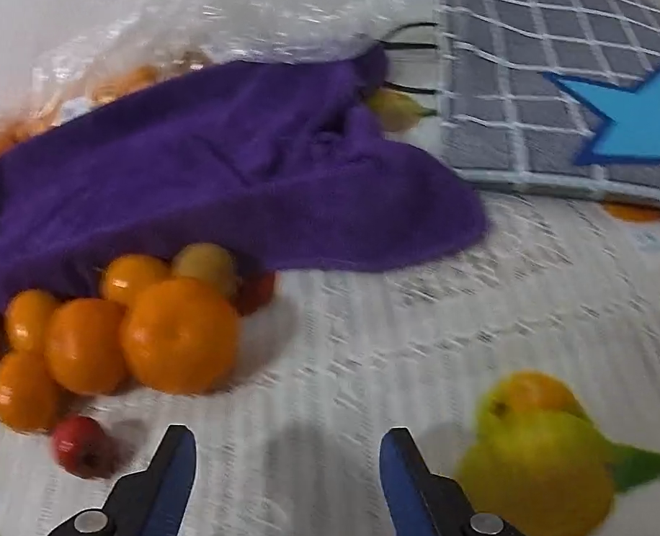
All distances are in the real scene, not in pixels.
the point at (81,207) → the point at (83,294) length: 11.2 cm
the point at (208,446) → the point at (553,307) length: 14.0 cm
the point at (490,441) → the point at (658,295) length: 10.3 cm
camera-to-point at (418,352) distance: 15.6 cm
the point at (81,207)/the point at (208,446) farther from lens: The point at (81,207)
